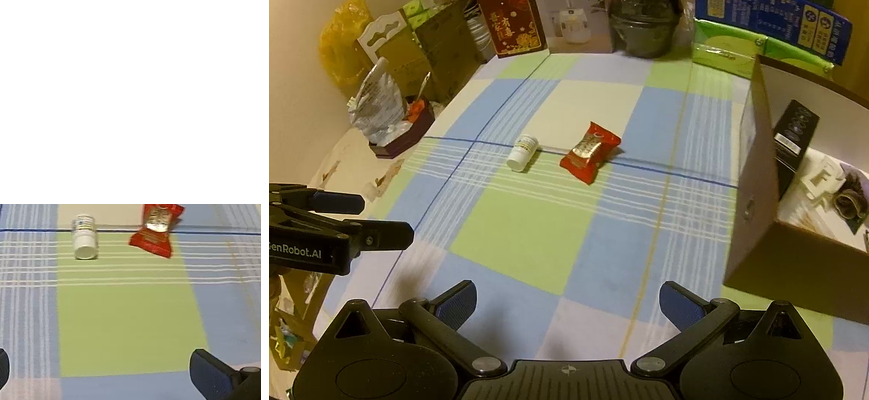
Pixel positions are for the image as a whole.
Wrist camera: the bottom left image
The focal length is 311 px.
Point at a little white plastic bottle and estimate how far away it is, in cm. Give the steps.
Position in the image: (85, 237)
Opposite edges: (83, 214), (86, 259)
Apparent size = √((86 − 83)² + (259 − 214)²) = 45 px
Real size ≈ 5.1 cm
Depth = focal length × real size / apparent size = 311 × 5.1 / 45 = 35.2 cm
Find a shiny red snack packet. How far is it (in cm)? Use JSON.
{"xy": [157, 225], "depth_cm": 34.1}
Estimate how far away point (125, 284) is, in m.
0.321
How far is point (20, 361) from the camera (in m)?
0.265
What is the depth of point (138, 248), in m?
0.349
